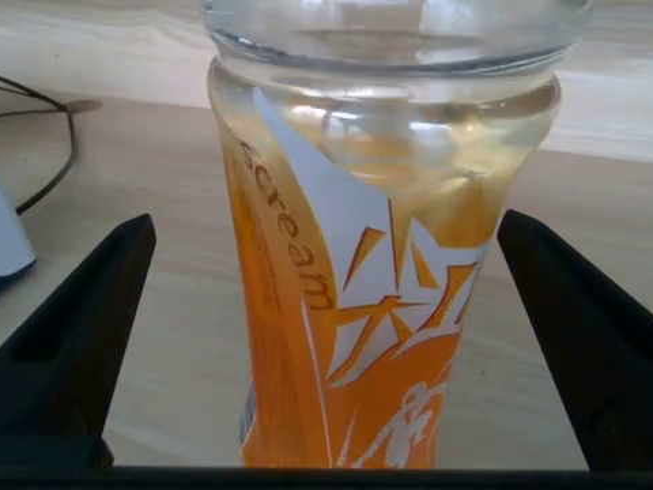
Comparing the surface at <521, 347> with the surface at <197, 181>, the nearer to the camera is the surface at <521, 347>.
Of the surface at <207, 384> and the surface at <652, 30>, nearest the camera position is the surface at <207, 384>.
Going straight from the surface at <652, 30> to the surface at <197, 181> covers 382 millimetres.
By my estimate, the surface at <142, 257> is 111 millimetres from the camera.
In camera coordinates, the surface at <101, 320> has a depth of 87 millimetres.
